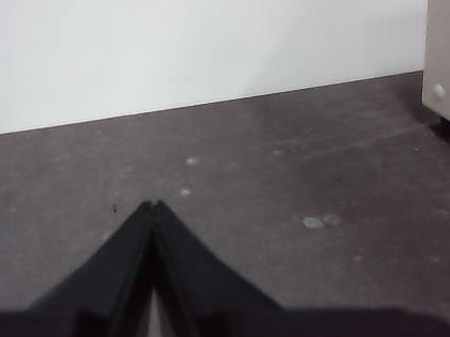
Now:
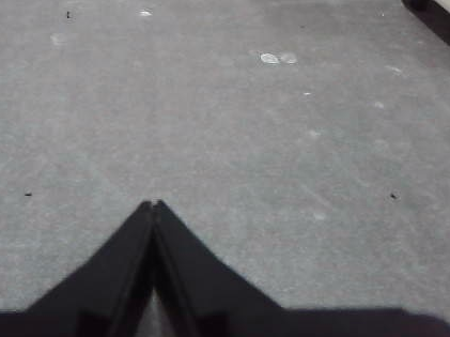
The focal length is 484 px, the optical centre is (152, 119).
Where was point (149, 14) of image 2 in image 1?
[189, 192]
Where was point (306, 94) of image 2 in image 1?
[357, 260]
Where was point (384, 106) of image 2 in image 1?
[440, 260]
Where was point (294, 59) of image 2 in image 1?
[337, 219]
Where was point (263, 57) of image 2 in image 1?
[306, 221]
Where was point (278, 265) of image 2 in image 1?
out of view
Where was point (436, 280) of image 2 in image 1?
out of view
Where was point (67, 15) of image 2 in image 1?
[114, 209]
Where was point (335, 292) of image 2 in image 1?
out of view
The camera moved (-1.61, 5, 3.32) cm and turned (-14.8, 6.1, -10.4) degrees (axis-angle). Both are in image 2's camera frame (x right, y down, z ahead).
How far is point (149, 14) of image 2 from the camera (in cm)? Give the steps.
Match in image 1: (189, 192)
Lens distortion: small
Without the rotation = (189, 192) rotated by (14.8, -6.1, 10.4) degrees = (135, 68)
Disparity in y = 68 - 14 = 54 px
Pixels from centre = 68 - 119 = -51 px
Depth = (focal length * move down - pixels from centre * move ahead) / disparity = (484 * 5 - (-51) * 3.32) / 54 = (2420 - (-169.32)) / 54 = 2589.32 / 54 = 48.0 cm
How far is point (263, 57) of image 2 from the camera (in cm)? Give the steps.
Match in image 1: (306, 221)
Lens distortion: small
Without the rotation = (306, 221) rotated by (14.8, -6.1, 10.4) degrees = (239, 114)
Disparity in y = 114 - 57 = 57 px
Pixels from centre = 114 - 119 = -5 px
Depth = (focal length * move down - pixels from centre * move ahead) / disparity = (484 * 5 - (-5) * 3.32) / 57 = (2420 - (-16.6)) / 57 = 2436.6 / 57 = 42.7 cm
